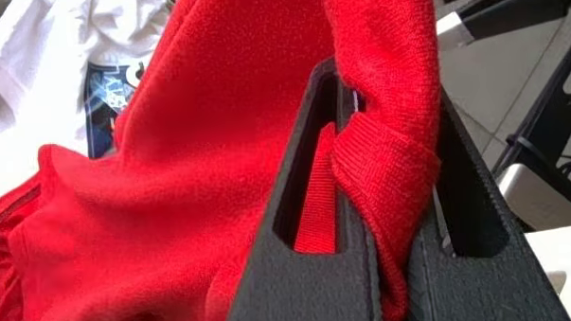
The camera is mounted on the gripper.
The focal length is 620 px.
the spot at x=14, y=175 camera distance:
64.2 cm
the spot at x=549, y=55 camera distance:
126.8 cm
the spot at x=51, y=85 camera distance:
66.8 cm
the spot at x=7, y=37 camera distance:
65.6 cm
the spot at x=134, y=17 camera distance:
67.8 cm
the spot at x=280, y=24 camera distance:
15.3 cm
